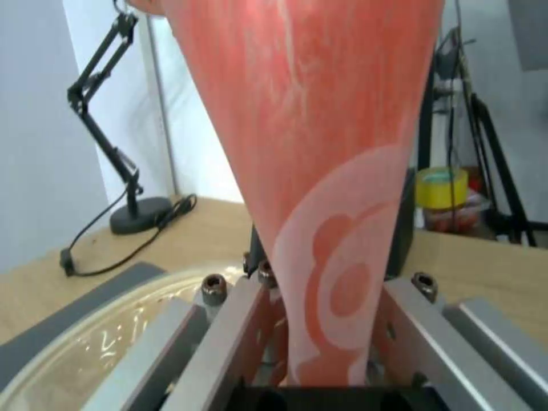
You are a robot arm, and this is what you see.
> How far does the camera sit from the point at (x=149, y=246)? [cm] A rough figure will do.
57 centimeters
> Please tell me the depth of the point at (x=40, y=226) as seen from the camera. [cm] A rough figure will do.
91 centimeters
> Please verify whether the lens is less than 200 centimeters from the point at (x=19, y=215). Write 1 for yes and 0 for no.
1
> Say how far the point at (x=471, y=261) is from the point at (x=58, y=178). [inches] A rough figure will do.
46 inches
